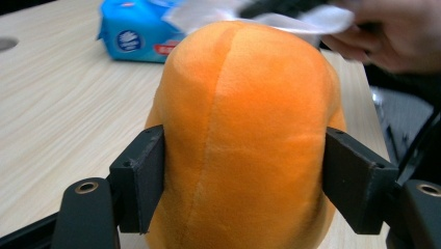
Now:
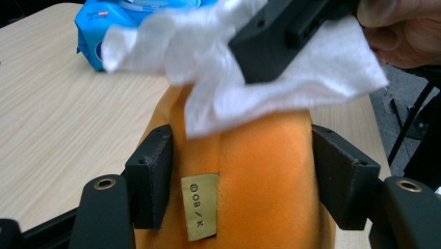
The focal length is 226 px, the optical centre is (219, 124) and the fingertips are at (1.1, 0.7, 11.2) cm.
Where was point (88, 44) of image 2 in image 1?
[110, 32]
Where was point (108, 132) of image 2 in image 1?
[120, 118]
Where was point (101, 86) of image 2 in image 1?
[116, 74]
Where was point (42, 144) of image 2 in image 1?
[51, 125]
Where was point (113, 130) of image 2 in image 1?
[126, 116]
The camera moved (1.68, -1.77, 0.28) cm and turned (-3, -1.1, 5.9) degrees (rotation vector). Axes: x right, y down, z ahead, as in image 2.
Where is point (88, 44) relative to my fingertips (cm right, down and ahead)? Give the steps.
Same point in image 1: (110, 32)
Lens distortion: small
With the camera's turn undone = (110, 32) rotated by (3, 1.1, -5.9) degrees = (103, 31)
Disparity in x = 103 − 88 = 15 px
Pixels from centre = 103 − 219 = -116 px
Depth = (focal length × move right − pixels from centre × move ahead) / disparity = (226 × 1.68 − (-116) × 0.28) / 15 = (379.68 − (-32.48)) / 15 = 412.16 / 15 = 27.5 cm
Right of the camera ≈ -16.1 cm
Down from the camera ≈ -9.9 cm
From the fingertips = (right, down, depth) − fingertips = (-16.1, -9.9, 27.5) − (1.1, 0.7, 11.2) = (-17.2, -10.6, 16.3) cm
Is that point where the fingertips would close? no
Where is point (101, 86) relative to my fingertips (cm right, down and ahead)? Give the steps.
Same point in image 1: (116, 74)
Lens distortion: small
With the camera's turn undone = (116, 74) rotated by (3, 1.1, -5.9) degrees = (115, 73)
Disparity in x = 115 − 101 = 14 px
Pixels from centre = 115 − 219 = -104 px
Depth = (focal length × move right − pixels from centre × move ahead) / disparity = (226 × 1.68 − (-104) × 0.28) / 14 = (379.68 − (-29.12)) / 14 = 408.8 / 14 = 29.2 cm
Right of the camera ≈ -15.4 cm
Down from the camera ≈ -4.9 cm
From the fingertips = (right, down, depth) − fingertips = (-15.4, -4.9, 29.2) − (1.1, 0.7, 11.2) = (-16.5, -5.6, 18.0) cm
Is that point where the fingertips would close? no
